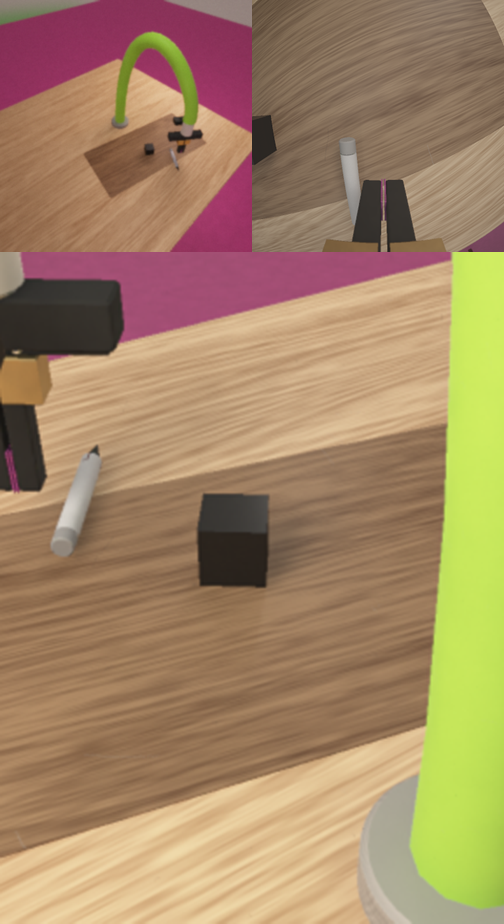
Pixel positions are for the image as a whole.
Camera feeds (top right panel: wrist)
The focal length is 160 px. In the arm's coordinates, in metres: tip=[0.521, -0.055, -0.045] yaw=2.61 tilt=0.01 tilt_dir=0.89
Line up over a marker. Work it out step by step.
Marker: at (350, 174)
Going straight down, the gripper lands at: (383, 170)
Error right in the picture: about -0.028 m
Error up in the picture: about 0.004 m
Picture right, in the arm's axes = (cos(yaw), sin(yaw)) = (cos(2.61), sin(2.61)) = (-0.862, 0.507)
Picture up, in the arm's axes = (-sin(yaw), cos(yaw)) = (-0.507, -0.862)
Move = error right * picture right + error up * picture up = -0.028 * (-0.862, 0.507) + 0.004 * (-0.507, -0.862) = (0.022, -0.018) m
Target = tip + move = (0.521, -0.055) + (0.022, -0.018) = (0.543, -0.073) m
Distance to move = sqrt(0.022^2 + (-0.018)^2) = 0.028 m
Already lined up (within 0.02 m)? 0.028 >= 0.02, so no
